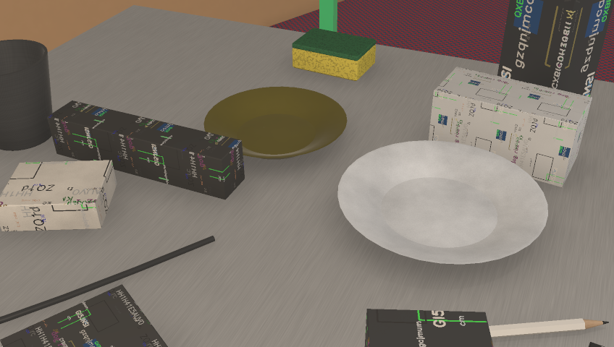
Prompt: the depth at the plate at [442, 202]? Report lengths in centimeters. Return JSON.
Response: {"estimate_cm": 60.2}

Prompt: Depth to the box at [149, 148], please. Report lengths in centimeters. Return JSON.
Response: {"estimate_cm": 62.0}

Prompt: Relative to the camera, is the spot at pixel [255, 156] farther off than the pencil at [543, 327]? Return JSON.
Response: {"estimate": true}

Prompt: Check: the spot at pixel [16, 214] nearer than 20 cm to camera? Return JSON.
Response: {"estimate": false}

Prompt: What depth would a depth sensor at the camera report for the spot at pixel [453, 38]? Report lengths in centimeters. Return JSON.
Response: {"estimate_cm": 320.8}

